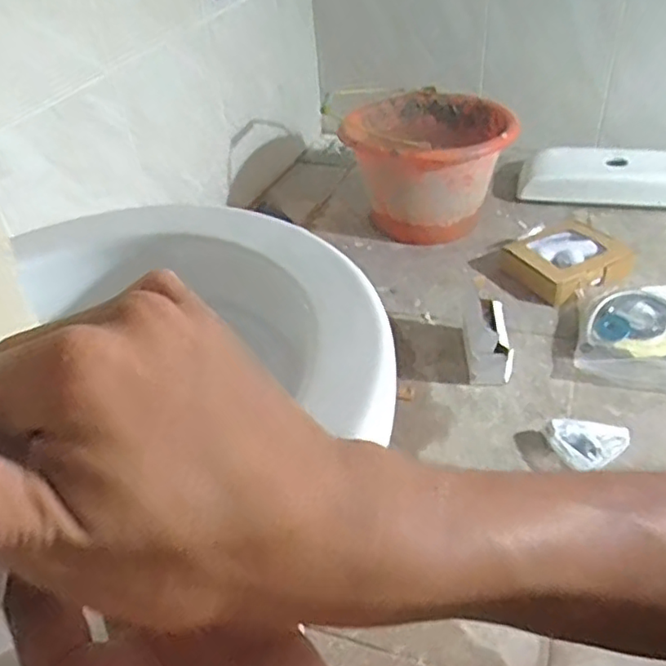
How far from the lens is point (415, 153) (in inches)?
37.90

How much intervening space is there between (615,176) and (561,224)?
6.39 inches

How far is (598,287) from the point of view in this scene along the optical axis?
0.951m

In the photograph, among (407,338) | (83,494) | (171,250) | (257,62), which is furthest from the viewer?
(257,62)

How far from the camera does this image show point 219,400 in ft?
0.551

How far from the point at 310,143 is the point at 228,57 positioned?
39.2 centimetres

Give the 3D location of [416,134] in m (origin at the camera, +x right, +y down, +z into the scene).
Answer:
(0.156, -0.371, 1.184)

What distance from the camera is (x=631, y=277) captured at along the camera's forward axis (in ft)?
3.161

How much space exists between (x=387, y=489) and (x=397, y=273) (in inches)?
34.10

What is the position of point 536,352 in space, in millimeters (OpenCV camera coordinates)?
(275, 27, 857)

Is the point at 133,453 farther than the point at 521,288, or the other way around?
the point at 521,288

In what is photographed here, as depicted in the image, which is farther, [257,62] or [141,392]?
[257,62]

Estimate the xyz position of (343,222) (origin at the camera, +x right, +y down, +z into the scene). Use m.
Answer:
(0.022, -0.233, 1.337)

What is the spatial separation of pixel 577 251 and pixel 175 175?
2.163 feet

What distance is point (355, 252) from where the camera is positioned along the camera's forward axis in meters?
1.114

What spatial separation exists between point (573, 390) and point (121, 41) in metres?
0.774

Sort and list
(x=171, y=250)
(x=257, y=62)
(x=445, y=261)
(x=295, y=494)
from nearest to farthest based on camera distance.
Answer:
(x=295, y=494), (x=171, y=250), (x=445, y=261), (x=257, y=62)

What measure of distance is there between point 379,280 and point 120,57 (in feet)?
1.655

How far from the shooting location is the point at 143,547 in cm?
14.6

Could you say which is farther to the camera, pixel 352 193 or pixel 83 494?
pixel 352 193

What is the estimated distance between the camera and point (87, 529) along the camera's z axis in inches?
5.59

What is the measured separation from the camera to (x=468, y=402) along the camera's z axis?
0.810 metres

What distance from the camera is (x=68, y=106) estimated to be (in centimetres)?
82.6
